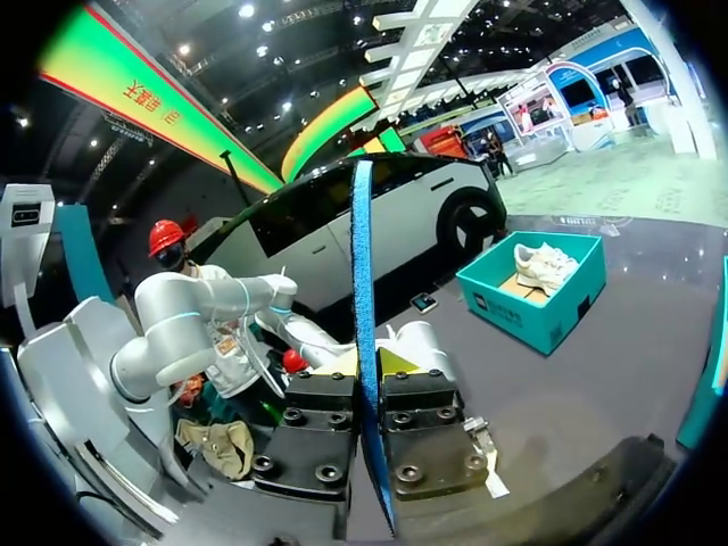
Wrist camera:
1. How much deeper does pixel (515, 123) sit in the image than pixel (425, 241)?
By about 2.85 m.
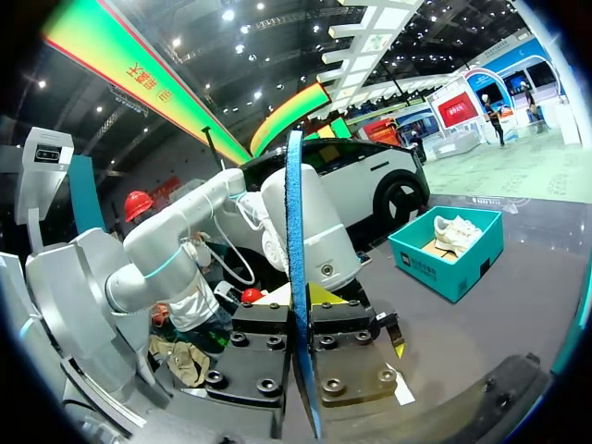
2. How much deeper does pixel (287, 80) sit in the image than pixel (277, 49)?
By about 1.41 m.
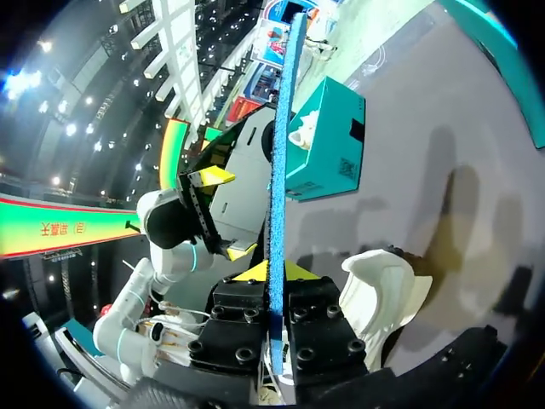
3. How much deeper does pixel (145, 146) sit in the image than pixel (215, 148)?
By about 2.42 m.
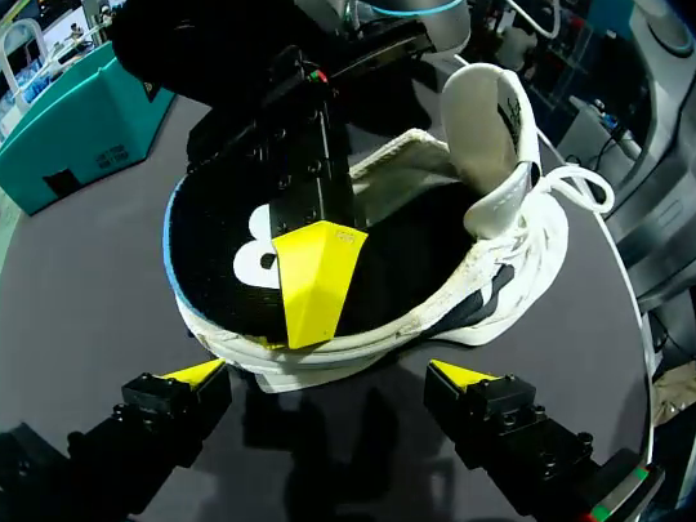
4. How much deeper does pixel (121, 184) sit in the image than pixel (302, 404)?
By about 0.08 m.
